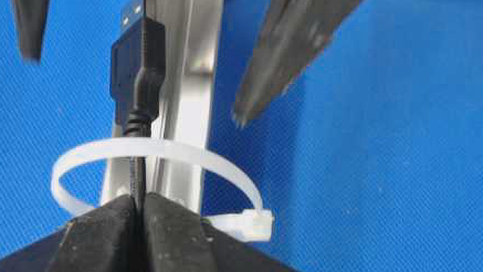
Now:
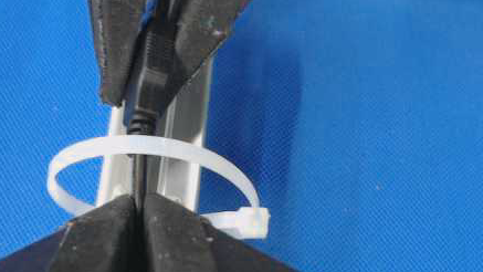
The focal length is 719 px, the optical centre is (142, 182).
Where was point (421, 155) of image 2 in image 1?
[425, 156]
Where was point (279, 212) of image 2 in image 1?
[282, 214]
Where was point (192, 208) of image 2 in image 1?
[195, 210]
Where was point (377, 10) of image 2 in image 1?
[380, 11]
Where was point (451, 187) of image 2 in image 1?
[454, 189]
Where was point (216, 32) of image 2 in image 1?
moved
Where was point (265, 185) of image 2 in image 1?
[268, 187]
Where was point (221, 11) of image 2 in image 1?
moved
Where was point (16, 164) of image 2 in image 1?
[19, 165]
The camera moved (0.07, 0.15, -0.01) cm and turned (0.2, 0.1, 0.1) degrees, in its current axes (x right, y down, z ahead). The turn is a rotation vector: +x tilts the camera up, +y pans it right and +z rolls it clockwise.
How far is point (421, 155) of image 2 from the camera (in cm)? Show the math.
Match in image 1: (425, 156)
Lens distortion: small
With the camera's turn undone = (425, 156) rotated by (-0.2, -0.1, -0.1) degrees = (423, 158)
Disparity in y = 158 − 155 = 3 px, too small to triangulate
Depth ≈ 25.1 cm
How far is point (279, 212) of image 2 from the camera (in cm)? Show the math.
Match in image 1: (282, 214)
Lens distortion: small
With the camera's turn undone = (282, 214) rotated by (-0.2, -0.1, -0.1) degrees = (281, 216)
Disparity in y = 216 − 212 = 4 px, too small to triangulate
Depth ≈ 23.9 cm
